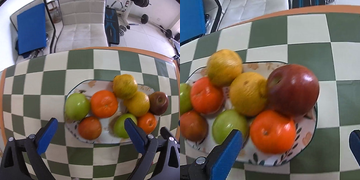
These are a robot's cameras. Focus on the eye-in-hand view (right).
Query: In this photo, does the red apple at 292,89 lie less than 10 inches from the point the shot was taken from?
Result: Yep.
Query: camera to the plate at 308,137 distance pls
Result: 7.0 inches.
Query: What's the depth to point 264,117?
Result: 6.9 inches.
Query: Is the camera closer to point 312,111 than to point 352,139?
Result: Nope.
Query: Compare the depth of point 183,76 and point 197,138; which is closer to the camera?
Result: Point 197,138.
